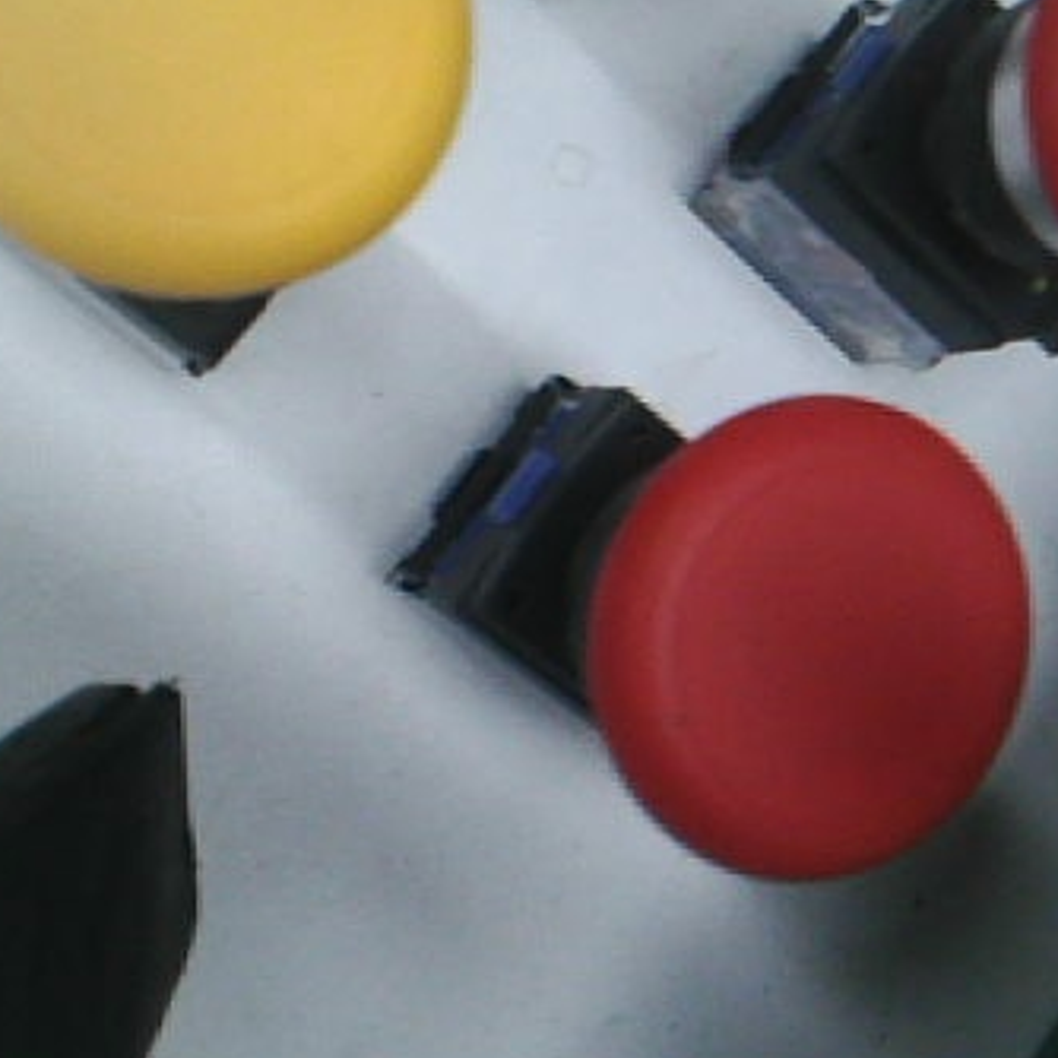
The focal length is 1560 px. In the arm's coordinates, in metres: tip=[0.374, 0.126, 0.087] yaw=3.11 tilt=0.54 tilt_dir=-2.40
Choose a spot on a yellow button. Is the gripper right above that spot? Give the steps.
Yellow button: at (175, 26)
Where the gripper would land: (685, 858)
Error right in the picture ≈ -0.040 m
Error up in the picture ≈ 0.059 m
Picture right, in the arm's axes = (cos(yaw), sin(yaw)) = (cos(3.11), sin(3.11)) = (-1.000, 0.032)
Picture up, in the arm's axes = (-sin(yaw), cos(yaw)) = (-0.032, -1.000)
Move = error right × picture right + error up × picture up = -0.040 × (-1.000, 0.032) + 0.059 × (-0.032, -1.000) = (0.038, -0.060) m
New position = tip + move = (0.374, 0.126) + (0.038, -0.060) = (0.412, 0.066) m
Distance to move = √(0.038² + (-0.060)²) = 0.071 m
Lined up (within 0.02 m)? 0.071 ≥ 0.02, so no
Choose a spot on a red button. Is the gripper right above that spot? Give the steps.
Red button: at (809, 628)
Where the gripper would land: (685, 858)
Error right in the picture ≈ 0.009 m
Error up in the picture ≈ 0.017 m
Picture right, in the arm's axes = (cos(yaw), sin(yaw)) = (cos(3.11), sin(3.11)) = (-1.000, 0.032)
Picture up, in the arm's axes = (-sin(yaw), cos(yaw)) = (-0.032, -1.000)
Move = error right × picture right + error up × picture up = 0.009 × (-1.000, 0.032) + 0.017 × (-0.032, -1.000) = (-0.010, -0.017) m
New position = tip + move = (0.374, 0.126) + (-0.010, -0.017) = (0.364, 0.109) m
Distance to move = √((-0.010)² + (-0.017)²) = 0.01972 m
Lined up (within 0.02 m)? 0.01972 < 0.02, so yes
